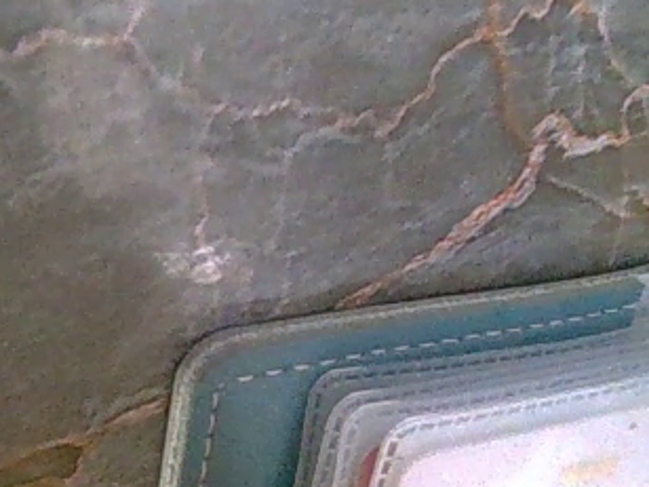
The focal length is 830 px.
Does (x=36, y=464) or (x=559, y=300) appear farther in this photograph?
(x=559, y=300)

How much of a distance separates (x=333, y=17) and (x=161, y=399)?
0.036 meters

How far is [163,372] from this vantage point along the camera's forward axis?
0.073 m

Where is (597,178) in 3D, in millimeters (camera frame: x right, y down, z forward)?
(29, -7, 95)

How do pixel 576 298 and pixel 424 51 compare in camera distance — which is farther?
pixel 576 298

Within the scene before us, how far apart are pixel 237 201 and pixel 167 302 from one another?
0.010m

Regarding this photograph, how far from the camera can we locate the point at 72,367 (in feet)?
0.221

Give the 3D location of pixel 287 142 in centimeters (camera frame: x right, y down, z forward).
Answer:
(-0.3, -0.8, 6.9)

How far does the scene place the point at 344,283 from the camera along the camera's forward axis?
81 mm

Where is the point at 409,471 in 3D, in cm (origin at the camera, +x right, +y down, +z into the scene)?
(0.8, 2.2, 8.2)

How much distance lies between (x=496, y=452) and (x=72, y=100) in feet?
0.184

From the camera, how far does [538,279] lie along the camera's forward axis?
9.8 centimetres

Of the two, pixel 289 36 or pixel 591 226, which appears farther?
pixel 591 226

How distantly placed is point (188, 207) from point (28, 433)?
2.4 cm

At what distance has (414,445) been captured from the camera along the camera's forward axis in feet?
0.264

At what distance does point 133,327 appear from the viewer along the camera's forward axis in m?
0.069

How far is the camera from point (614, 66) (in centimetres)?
8.8

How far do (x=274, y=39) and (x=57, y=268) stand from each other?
0.024m

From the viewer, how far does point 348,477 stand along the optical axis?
0.080 meters

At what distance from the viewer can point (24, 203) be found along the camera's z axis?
5.8cm
